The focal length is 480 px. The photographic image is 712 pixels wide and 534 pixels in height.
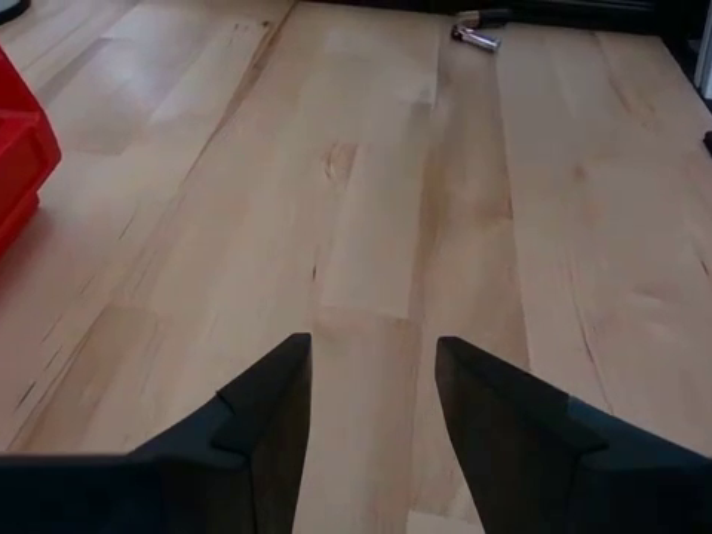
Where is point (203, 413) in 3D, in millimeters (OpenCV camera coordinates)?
(-22, 21, 66)

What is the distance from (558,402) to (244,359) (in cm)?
14.4

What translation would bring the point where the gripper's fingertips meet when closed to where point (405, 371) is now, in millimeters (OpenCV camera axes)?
(16, 22, 86)

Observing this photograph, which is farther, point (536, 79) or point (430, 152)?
point (536, 79)

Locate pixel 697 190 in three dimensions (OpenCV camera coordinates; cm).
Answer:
(20.0, -4.5, 29.2)

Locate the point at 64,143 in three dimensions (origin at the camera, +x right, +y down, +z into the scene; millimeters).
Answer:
(-181, -77, 286)

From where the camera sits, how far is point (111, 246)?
0.231m

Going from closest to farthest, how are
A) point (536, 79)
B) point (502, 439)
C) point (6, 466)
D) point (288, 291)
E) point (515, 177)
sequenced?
1. point (6, 466)
2. point (502, 439)
3. point (288, 291)
4. point (515, 177)
5. point (536, 79)

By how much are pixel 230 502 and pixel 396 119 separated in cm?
30.5

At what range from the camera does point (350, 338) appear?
8.05 inches

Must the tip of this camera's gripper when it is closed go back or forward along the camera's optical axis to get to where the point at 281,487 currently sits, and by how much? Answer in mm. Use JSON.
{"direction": "back", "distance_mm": 37}

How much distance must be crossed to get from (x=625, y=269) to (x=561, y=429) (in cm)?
20.9

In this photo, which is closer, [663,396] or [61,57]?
[663,396]

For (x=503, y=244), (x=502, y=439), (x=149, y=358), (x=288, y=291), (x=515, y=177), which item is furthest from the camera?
(x=515, y=177)

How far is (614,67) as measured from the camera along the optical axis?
0.397m

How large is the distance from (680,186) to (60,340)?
34.1cm

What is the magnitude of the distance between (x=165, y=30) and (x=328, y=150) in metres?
0.219

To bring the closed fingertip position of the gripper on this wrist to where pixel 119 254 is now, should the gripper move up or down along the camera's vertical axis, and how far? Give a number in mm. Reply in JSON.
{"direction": "up", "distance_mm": 26}

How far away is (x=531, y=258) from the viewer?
9.62 inches

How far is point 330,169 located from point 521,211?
0.360 ft

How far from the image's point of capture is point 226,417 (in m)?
0.065

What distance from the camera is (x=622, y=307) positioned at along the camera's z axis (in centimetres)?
22.7

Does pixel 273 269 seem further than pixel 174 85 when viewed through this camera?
No

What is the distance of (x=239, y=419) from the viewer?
6.5 cm

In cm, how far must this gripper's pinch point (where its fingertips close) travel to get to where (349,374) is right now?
8.7

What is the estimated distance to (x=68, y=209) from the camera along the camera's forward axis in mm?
246

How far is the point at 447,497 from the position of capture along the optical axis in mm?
165
